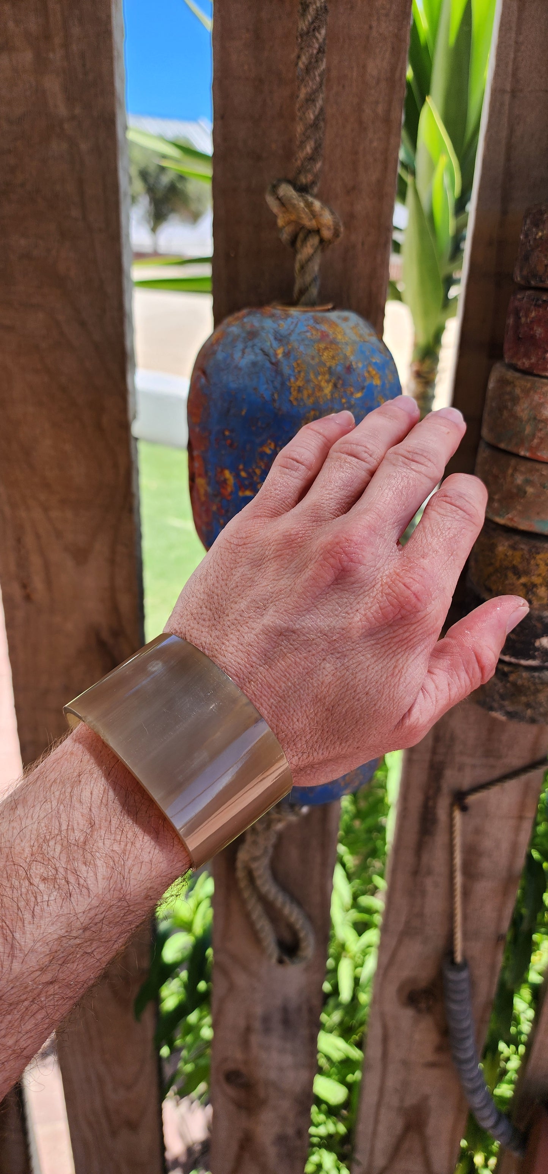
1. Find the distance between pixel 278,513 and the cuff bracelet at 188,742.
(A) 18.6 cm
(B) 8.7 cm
(B)
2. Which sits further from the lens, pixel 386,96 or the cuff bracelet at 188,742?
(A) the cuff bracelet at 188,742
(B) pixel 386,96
(B)
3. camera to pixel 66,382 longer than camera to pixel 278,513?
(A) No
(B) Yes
(B)
